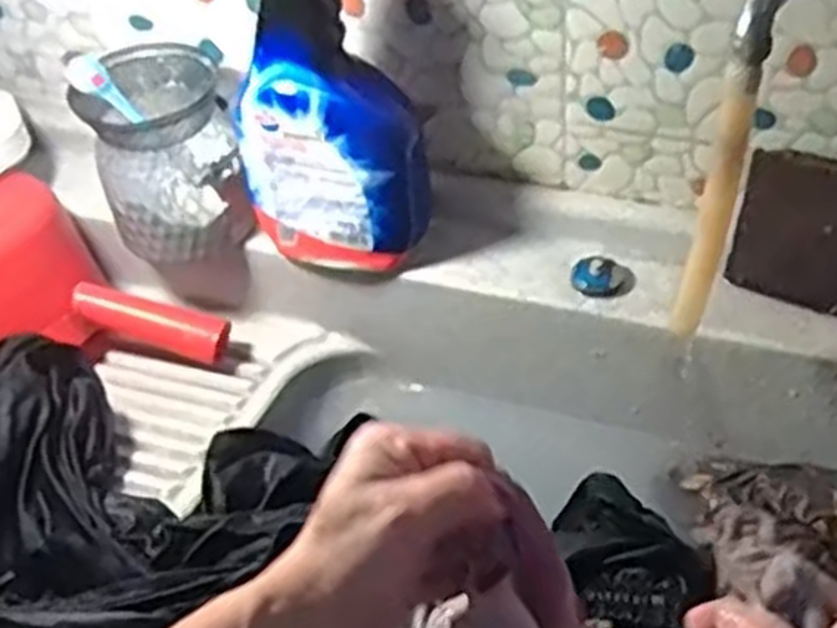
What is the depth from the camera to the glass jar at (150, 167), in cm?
75.0
